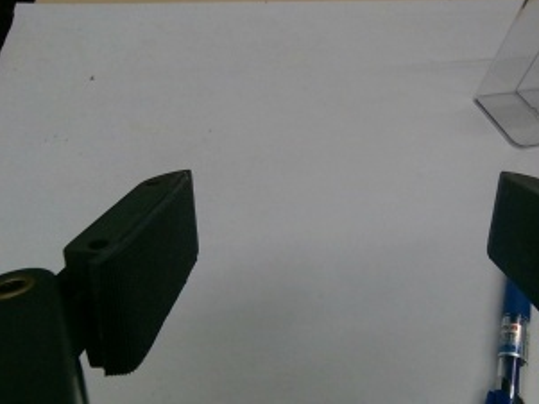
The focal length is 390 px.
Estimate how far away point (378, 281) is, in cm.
19.1
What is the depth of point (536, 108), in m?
0.265
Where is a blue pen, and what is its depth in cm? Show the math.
Position in the image: (514, 320)
Edge pixels: (499, 341), (527, 346)
Size in the image = √((527 − 499)² + (346 − 341)²) = 28 px
True size ≈ 1.2 cm
Depth = focal length × true size ÷ size in the image = 390 × 1.2 ÷ 28 = 16.7 cm
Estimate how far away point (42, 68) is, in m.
0.262
